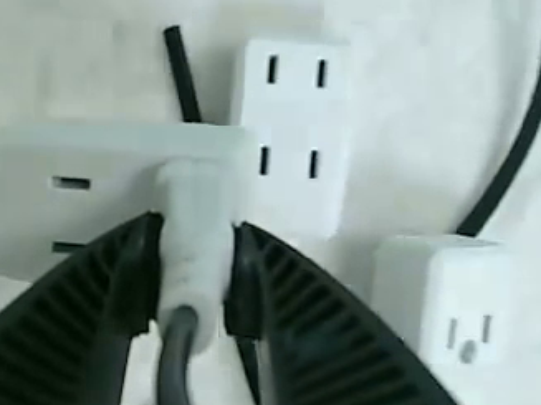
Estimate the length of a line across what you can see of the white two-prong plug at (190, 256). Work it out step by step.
Real size ≈ 1.2 cm
Opposite edges: (161, 256), (232, 256)
Apparent size = 232 - 161 = 71 px
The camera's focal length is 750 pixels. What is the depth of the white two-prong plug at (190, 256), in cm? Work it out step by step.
Distance = focal length · real size / apparent size = 750 · 1.2 / 71 = 12.7 cm
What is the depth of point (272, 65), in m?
0.18
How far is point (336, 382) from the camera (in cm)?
9.3
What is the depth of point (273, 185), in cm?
18.2
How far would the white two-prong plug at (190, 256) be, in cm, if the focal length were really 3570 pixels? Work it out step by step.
Distance = focal length · real size / apparent size = 3570 · 1.2 / 71 = 60.3 cm
